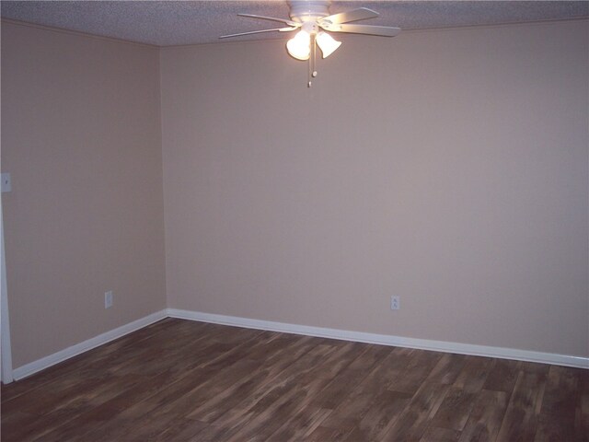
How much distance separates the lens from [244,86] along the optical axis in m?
4.89

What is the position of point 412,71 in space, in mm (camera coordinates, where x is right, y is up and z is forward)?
(824, 1042, 4359)

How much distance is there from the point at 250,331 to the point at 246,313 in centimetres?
18

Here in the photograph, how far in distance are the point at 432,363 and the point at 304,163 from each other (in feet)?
5.67

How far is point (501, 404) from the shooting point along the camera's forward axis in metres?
3.59

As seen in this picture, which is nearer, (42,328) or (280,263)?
(42,328)

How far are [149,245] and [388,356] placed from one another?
2.15m

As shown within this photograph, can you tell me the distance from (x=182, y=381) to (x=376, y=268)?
1.61 m

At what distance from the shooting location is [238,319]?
5152mm

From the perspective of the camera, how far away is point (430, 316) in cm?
452

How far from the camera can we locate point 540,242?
4152 millimetres

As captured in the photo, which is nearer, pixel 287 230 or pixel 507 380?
pixel 507 380

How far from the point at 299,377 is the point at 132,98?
8.22 feet

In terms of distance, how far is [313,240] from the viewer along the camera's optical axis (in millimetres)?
4816

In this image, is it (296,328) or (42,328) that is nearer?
(42,328)

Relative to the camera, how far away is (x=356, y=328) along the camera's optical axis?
4.76m

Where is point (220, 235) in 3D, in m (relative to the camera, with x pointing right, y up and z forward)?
(-0.61, -0.12, 5.13)

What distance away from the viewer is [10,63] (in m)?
3.87

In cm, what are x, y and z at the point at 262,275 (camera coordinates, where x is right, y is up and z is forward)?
(-26, -44, 503)

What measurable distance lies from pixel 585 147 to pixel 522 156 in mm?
383

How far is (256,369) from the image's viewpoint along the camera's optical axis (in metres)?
4.19
